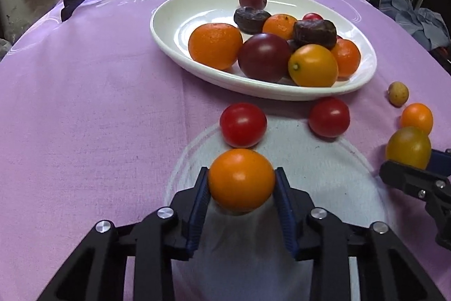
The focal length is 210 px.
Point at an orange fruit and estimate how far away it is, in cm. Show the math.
Position in the image: (241, 175)
Edges: (217, 203), (264, 156)
Apparent size = √((264 − 217)² + (203 − 156)²) = 66 px
Physical size ≈ 3.4 cm
Depth = focal length × physical size / apparent size = 210 × 3.4 / 66 = 10.8 cm
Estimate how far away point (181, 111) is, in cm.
15.7
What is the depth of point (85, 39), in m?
0.219
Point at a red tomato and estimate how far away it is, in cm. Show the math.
Position in the image: (243, 123)
Edges: (220, 125), (266, 125)
Apparent size = 266 − 220 = 46 px
Physical size ≈ 3.0 cm
Depth = focal length × physical size / apparent size = 210 × 3.0 / 46 = 13.7 cm
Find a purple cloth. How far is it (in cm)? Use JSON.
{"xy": [83, 123], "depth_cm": 14.0}
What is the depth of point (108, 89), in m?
0.166
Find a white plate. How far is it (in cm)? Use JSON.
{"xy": [180, 15], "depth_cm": 22.8}
